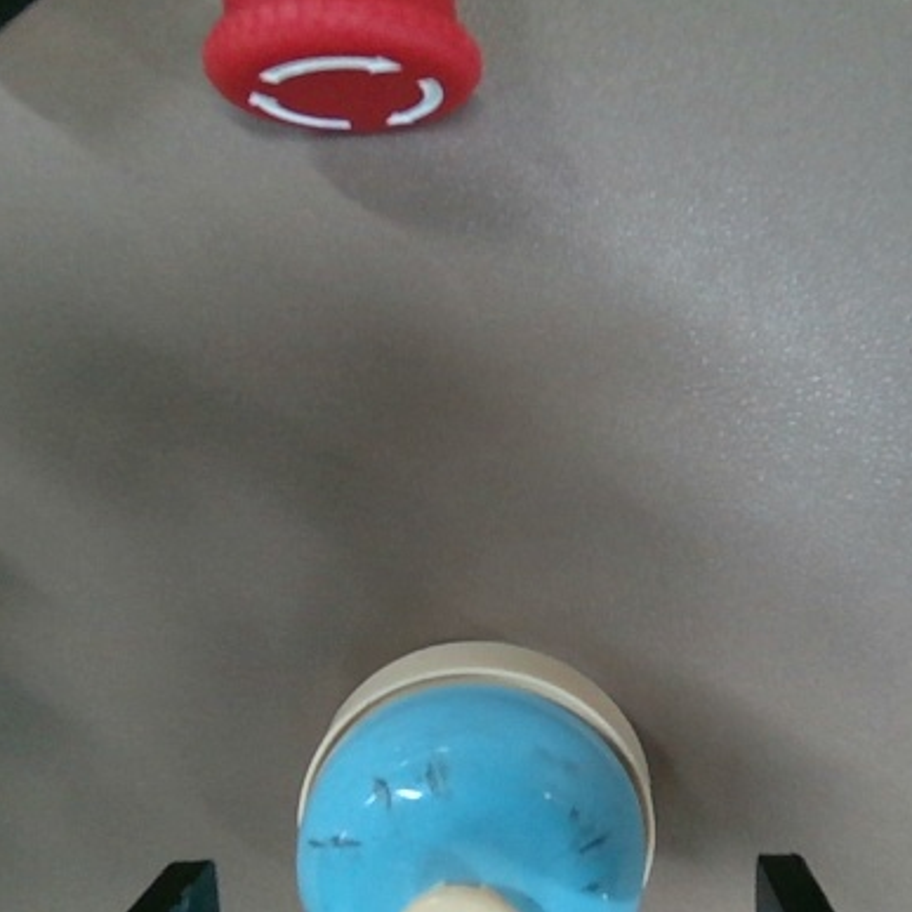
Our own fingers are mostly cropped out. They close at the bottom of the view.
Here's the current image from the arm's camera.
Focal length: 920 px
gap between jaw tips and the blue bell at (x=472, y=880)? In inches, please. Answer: ~1.2 inches
